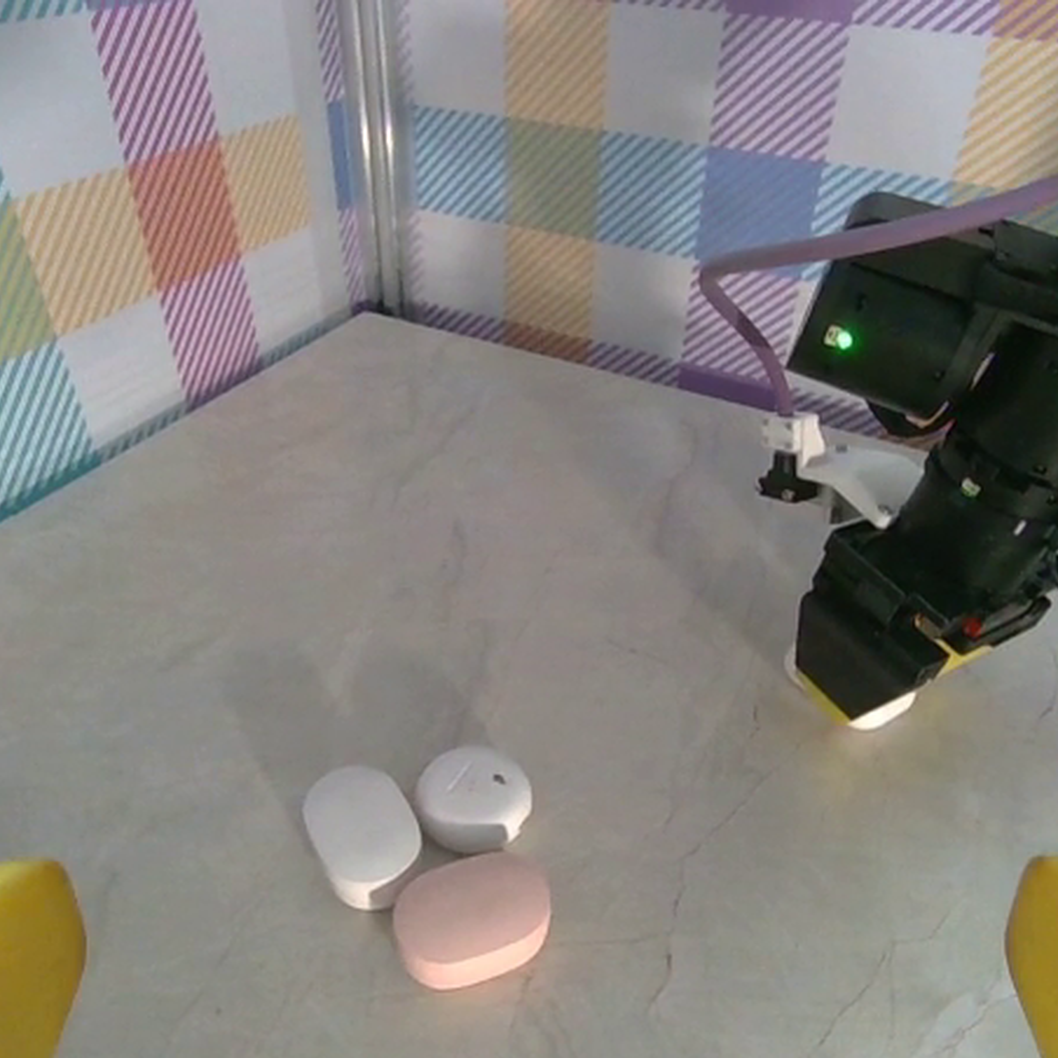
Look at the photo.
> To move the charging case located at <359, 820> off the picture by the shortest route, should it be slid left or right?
left
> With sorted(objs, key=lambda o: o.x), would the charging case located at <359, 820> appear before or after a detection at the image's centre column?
before
